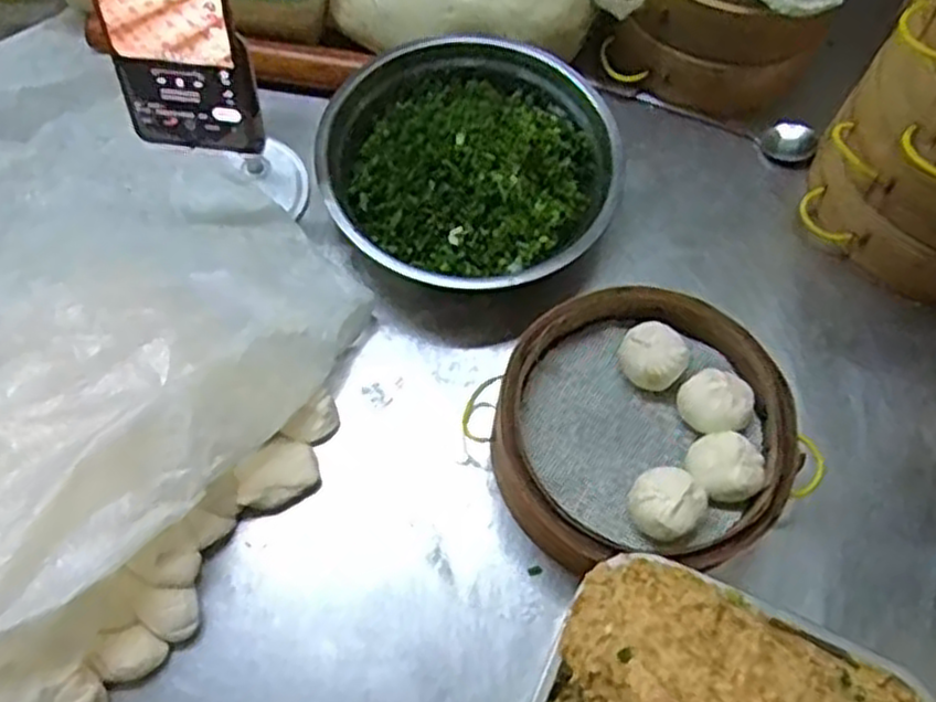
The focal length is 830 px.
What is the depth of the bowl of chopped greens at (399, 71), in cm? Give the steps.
Endpoints: (313, 162), (623, 162)
Real size ≈ 22.5 cm
Size in pixels = 623 - 313 = 310 px
Distance from the camera = focal length · real size / size in pixels = 830 · 22.5 / 310 = 60.2 cm
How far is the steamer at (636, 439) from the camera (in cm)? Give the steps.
Endpoints: (564, 301), (716, 566)
Real size ≈ 19.2 cm
Size in pixels = √((716 - 564)² + (566 - 301)²) = 305 px
Distance from the camera = focal length · real size / size in pixels = 830 · 19.2 / 305 = 52.2 cm
